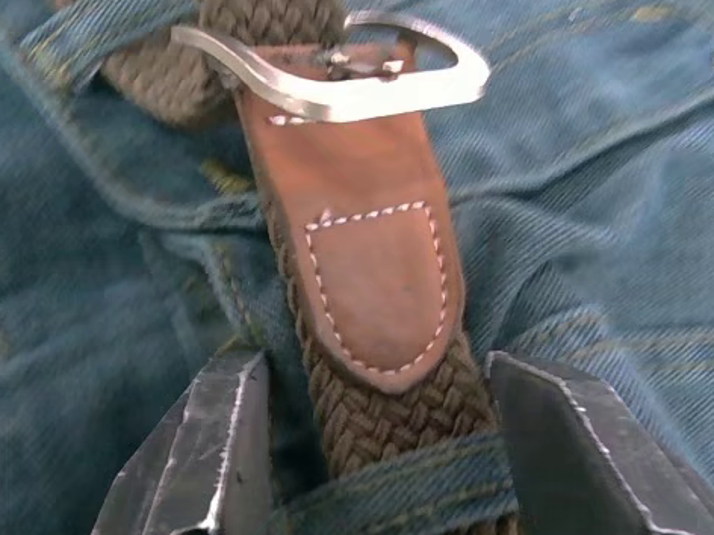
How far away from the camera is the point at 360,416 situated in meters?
0.090

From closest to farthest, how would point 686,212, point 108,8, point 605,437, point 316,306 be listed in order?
point 605,437 < point 316,306 < point 108,8 < point 686,212

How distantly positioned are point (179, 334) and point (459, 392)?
0.179 feet

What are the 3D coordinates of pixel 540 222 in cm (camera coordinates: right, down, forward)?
(4.1, -1.0, 13.2)

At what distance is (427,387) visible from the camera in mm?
93

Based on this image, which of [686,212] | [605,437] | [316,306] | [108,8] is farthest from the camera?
[686,212]

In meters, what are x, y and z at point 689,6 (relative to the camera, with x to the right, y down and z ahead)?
(0.097, -0.076, 0.176)

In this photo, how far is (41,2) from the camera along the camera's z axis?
13.5 cm

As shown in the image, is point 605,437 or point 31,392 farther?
point 31,392

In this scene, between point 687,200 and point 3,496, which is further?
point 687,200

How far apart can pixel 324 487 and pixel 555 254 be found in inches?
2.89

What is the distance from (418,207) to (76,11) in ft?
0.280

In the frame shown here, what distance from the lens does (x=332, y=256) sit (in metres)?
0.095

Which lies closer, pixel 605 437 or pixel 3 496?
pixel 605 437

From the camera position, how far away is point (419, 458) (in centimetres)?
8.9

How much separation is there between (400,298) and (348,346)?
1.3cm

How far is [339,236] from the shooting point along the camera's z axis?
9.7 centimetres

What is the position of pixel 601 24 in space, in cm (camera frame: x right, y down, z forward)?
(6.8, -6.8, 16.8)

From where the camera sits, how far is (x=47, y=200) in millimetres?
122

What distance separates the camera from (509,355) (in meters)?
0.095

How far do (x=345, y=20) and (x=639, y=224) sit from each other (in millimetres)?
85

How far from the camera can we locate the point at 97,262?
0.118 meters

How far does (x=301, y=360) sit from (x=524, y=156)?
80 millimetres
